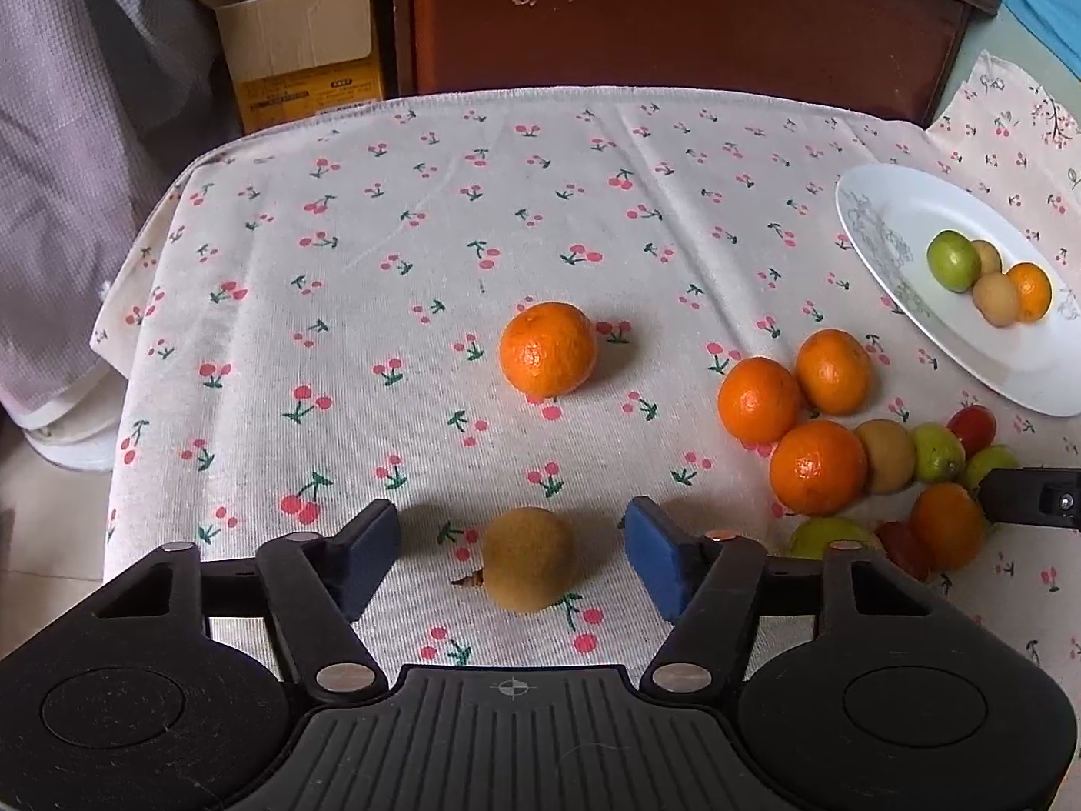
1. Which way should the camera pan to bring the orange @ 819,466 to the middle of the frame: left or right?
right
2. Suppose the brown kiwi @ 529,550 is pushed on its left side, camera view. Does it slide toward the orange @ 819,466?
yes
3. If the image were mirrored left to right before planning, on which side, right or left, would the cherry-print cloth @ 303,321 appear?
right
